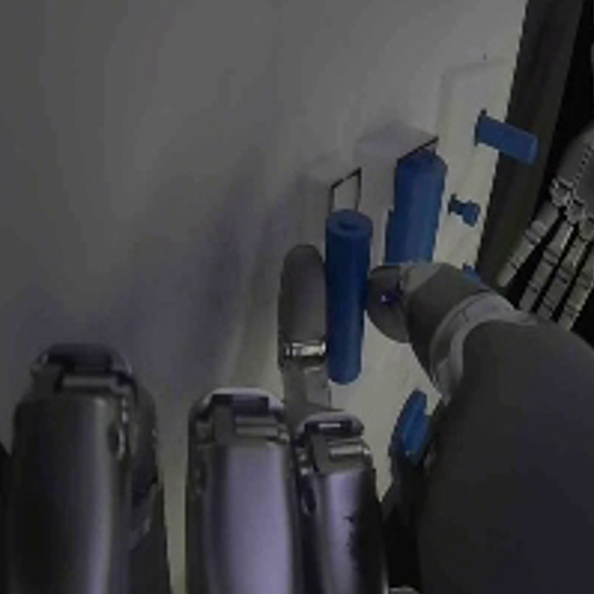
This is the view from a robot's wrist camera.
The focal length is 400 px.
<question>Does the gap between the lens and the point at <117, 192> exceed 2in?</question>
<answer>yes</answer>
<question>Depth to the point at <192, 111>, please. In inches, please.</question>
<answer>4.0in</answer>
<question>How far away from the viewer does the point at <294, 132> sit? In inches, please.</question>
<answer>5.3in</answer>
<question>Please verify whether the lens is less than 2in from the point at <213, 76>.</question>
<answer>no</answer>
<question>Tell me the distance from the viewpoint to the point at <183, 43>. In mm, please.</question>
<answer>93mm</answer>
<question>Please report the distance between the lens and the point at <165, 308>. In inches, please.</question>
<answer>4.6in</answer>
